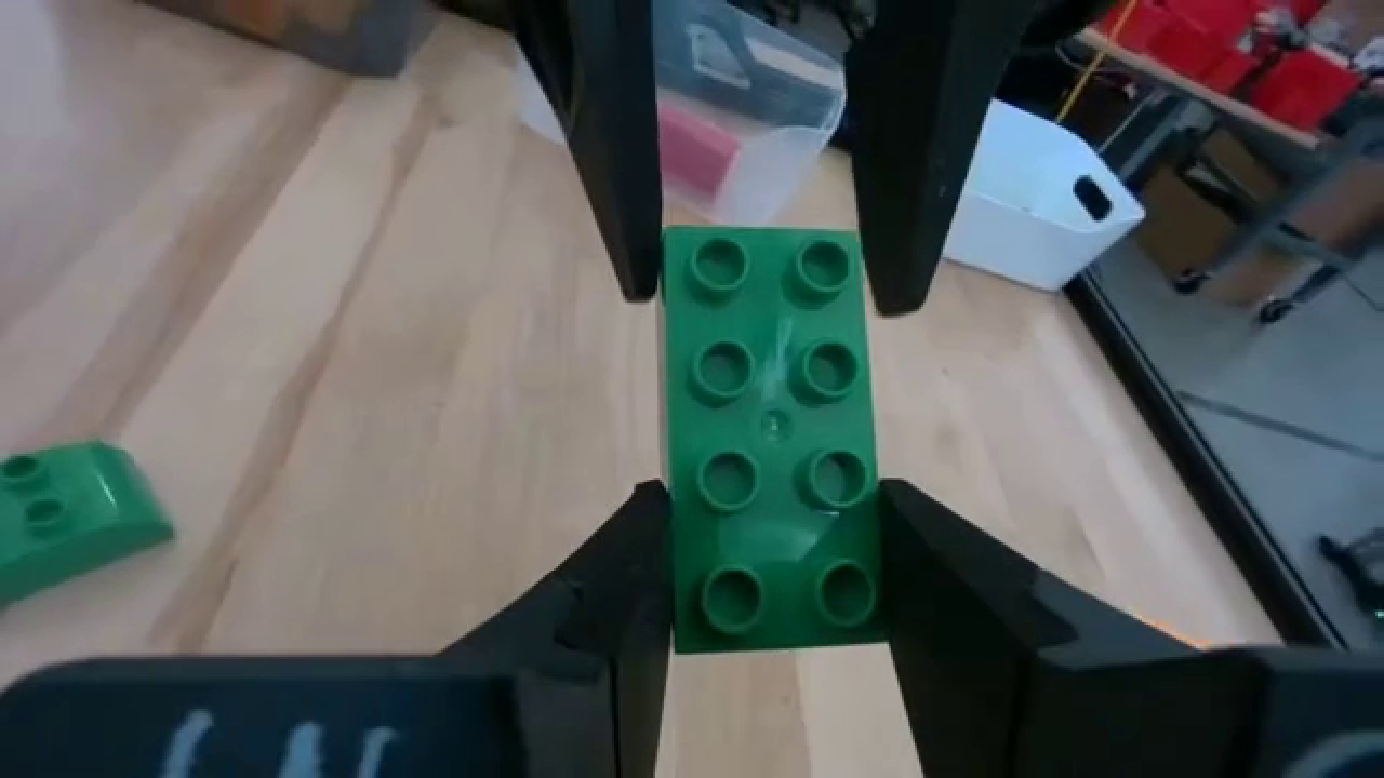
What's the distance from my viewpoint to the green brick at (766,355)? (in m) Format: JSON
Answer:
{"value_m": 0.097}
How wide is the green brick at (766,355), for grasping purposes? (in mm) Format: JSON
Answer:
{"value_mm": 29}
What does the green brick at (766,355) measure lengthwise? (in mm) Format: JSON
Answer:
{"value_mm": 56}
